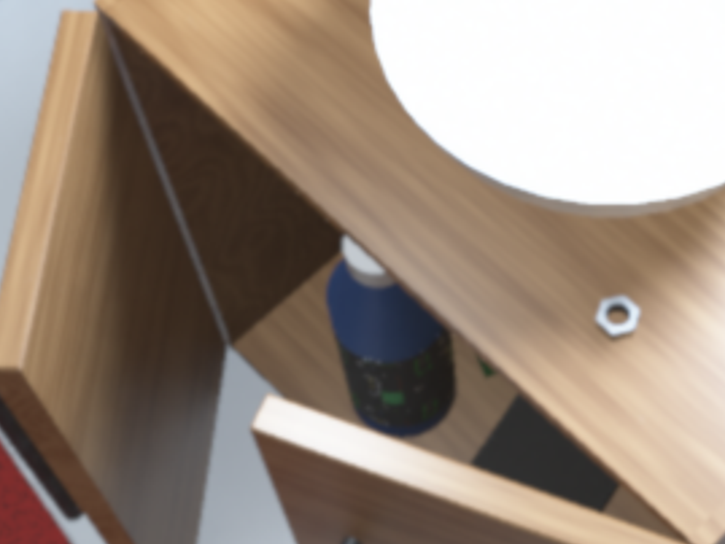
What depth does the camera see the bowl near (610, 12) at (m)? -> 0.644
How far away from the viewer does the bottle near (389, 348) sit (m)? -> 0.802
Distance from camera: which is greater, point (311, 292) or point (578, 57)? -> point (311, 292)
